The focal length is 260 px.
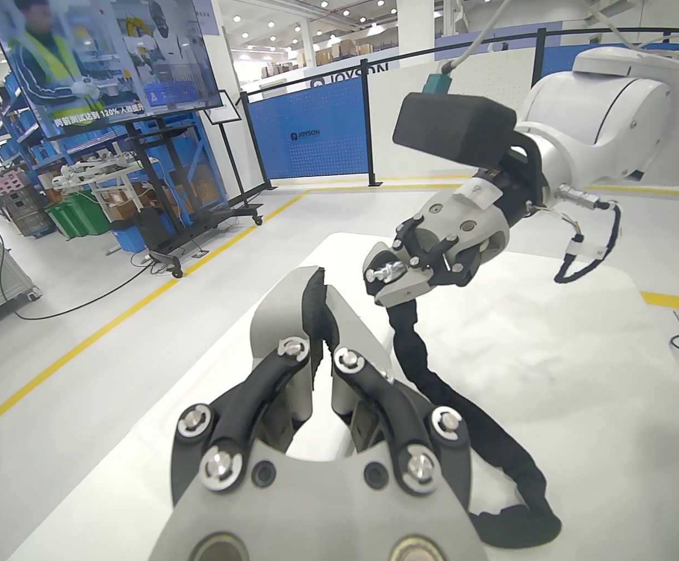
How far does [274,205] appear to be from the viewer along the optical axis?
296.6 cm

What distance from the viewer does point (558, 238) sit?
168.0 cm

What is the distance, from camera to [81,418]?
0.978 metres

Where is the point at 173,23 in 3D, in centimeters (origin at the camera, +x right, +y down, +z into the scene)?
(-119.4, -187.2, 172.8)

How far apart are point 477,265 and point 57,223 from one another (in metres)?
5.117

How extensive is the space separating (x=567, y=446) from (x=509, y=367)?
3.90 inches

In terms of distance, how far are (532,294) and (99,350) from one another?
75.21 inches

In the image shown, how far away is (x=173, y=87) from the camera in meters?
1.813

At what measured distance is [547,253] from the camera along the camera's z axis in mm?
1576

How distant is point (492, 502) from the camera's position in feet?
0.722

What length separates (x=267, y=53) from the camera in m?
3.382

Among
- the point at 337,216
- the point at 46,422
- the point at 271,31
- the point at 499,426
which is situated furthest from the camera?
the point at 271,31

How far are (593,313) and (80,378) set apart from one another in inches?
75.12

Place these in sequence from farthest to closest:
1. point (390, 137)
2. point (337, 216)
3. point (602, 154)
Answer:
point (390, 137)
point (337, 216)
point (602, 154)

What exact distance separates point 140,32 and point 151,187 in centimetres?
106.8

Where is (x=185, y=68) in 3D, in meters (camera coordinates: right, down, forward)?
(-1.163, -1.618, 1.872)

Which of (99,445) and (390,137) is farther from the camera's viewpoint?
(390,137)

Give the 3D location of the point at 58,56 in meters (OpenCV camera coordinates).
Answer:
(-1.546, -1.248, 1.192)

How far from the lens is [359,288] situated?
0.495 m

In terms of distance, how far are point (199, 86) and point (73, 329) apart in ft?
6.651

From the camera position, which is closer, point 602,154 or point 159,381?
point 602,154

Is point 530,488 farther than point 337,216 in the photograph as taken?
No

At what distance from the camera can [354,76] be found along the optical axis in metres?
2.537
